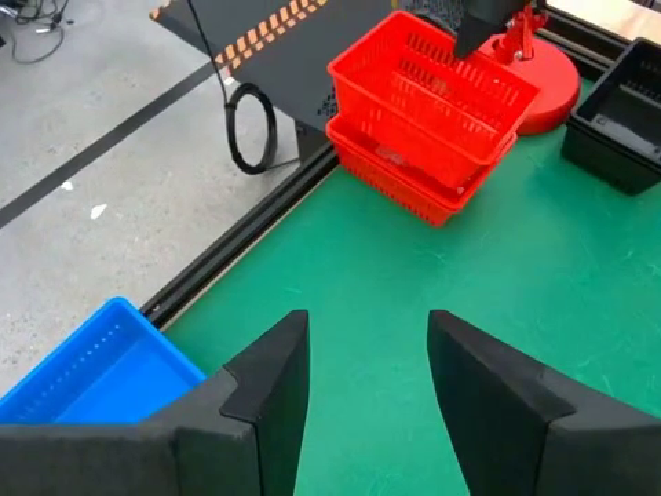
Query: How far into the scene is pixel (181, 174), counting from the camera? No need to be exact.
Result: Its depth is about 60 in.
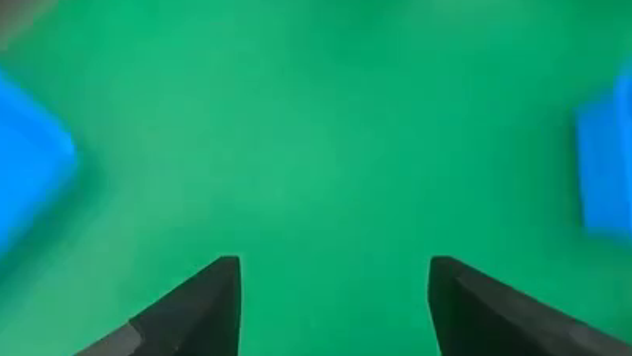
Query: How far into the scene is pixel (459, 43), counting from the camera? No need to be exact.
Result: Its depth is about 14 in.
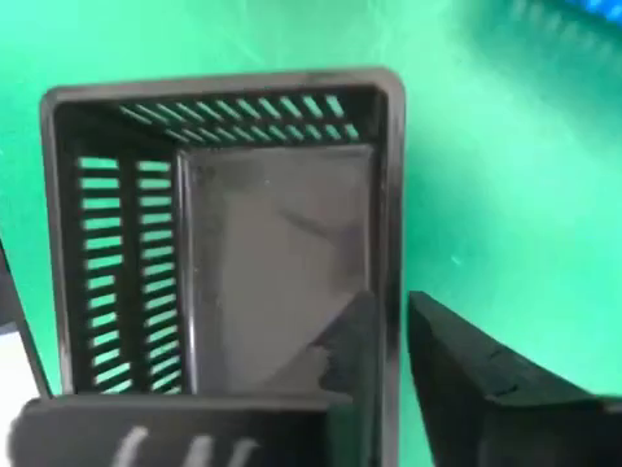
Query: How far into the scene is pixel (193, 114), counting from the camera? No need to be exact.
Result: Its depth is about 5 in.
